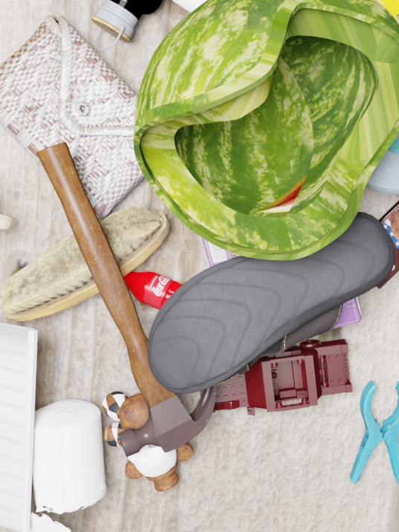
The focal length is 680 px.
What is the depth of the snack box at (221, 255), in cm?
73.0
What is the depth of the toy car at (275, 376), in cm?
74.5
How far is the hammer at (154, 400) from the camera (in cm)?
67.2
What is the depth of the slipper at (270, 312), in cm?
67.4
